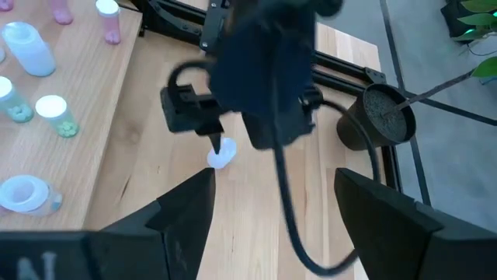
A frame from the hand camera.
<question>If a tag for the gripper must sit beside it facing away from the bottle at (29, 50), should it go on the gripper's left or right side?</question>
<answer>right</answer>
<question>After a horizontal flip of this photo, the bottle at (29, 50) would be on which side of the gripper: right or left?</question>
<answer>right</answer>
